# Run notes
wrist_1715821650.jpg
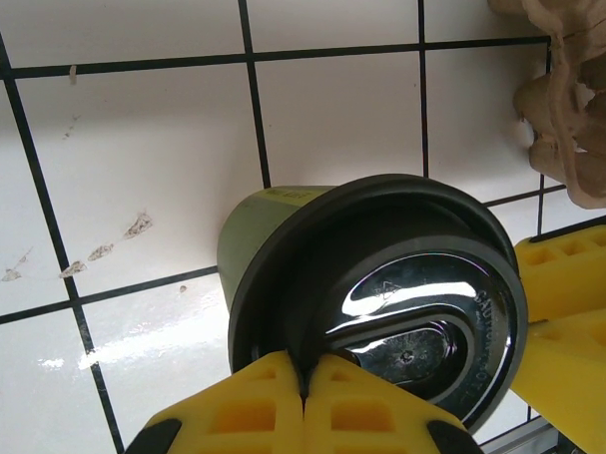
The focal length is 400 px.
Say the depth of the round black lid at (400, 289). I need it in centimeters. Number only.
9.4

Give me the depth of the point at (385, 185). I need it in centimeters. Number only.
9.7

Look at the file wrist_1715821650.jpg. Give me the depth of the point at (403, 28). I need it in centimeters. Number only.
21.4

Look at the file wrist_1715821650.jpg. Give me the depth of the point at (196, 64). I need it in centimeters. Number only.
18.0

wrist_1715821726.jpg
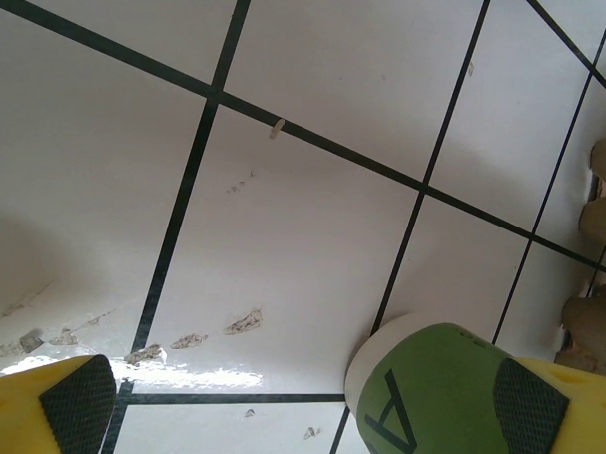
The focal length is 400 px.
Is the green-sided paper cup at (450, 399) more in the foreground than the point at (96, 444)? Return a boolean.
false

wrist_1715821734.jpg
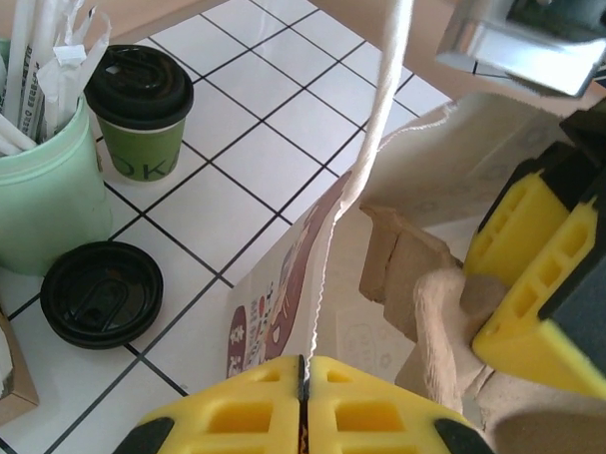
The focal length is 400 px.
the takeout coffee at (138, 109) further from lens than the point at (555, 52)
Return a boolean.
true

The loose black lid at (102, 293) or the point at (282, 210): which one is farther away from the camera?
point at (282, 210)

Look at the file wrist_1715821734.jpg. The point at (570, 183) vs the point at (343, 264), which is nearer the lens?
point at (570, 183)

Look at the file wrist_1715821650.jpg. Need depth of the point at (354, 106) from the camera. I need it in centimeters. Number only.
21.3

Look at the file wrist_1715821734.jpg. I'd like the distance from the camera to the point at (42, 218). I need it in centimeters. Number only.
27.6

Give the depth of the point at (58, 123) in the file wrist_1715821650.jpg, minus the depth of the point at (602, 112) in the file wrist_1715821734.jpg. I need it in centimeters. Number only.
2.8

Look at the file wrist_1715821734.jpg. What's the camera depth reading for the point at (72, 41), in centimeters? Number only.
23.7

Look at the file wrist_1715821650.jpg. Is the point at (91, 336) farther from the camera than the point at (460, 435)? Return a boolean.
true

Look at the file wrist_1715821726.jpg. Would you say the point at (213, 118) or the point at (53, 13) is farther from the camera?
point at (213, 118)

